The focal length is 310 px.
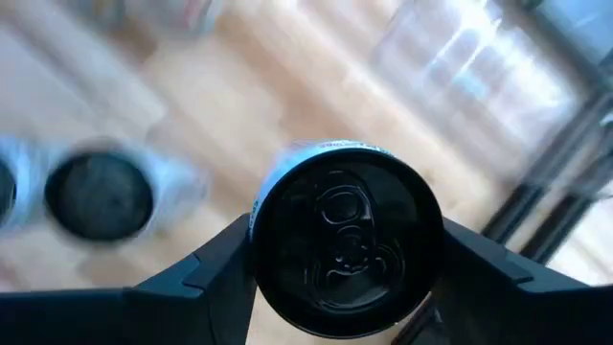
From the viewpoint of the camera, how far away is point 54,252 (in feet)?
0.992

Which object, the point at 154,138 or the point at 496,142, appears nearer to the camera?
the point at 154,138

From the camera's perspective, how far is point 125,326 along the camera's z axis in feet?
0.131

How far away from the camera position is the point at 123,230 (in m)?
0.172

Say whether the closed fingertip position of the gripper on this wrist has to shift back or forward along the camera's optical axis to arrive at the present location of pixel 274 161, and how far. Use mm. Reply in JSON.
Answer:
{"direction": "forward", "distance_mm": 227}

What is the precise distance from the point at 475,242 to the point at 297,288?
49 mm

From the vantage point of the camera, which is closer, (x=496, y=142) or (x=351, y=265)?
(x=351, y=265)

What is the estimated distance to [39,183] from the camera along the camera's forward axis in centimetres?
17.2

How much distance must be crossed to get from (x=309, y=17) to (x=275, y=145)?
149mm

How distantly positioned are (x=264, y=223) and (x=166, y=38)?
12.45 inches

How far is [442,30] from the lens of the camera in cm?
36.9

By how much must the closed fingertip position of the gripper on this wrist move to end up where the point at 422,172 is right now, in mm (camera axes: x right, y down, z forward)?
(119, -18, 253)

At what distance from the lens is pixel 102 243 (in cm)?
17.1

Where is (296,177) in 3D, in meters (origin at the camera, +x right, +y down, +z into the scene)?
(-0.004, 0.001, 0.083)

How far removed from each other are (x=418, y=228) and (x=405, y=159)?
0.284 metres

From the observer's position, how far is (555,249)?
0.367 m

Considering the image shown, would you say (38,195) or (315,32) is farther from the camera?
(315,32)

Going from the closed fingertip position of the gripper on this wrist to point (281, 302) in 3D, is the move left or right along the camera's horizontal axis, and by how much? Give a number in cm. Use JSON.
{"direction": "left", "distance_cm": 1.9}

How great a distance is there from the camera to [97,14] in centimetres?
31.3

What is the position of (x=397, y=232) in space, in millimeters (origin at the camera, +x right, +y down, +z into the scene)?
(24, 17, 87)

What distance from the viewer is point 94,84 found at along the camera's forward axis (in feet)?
1.021

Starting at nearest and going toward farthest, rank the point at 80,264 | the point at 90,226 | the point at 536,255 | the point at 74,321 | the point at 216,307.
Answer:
the point at 74,321 → the point at 216,307 → the point at 90,226 → the point at 80,264 → the point at 536,255

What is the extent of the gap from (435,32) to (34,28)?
0.427 metres

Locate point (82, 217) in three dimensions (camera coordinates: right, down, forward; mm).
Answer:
(-127, 25, 170)

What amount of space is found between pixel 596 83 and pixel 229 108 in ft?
1.488

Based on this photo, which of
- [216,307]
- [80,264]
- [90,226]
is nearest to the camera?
[216,307]

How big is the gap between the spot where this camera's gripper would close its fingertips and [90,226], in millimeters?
147
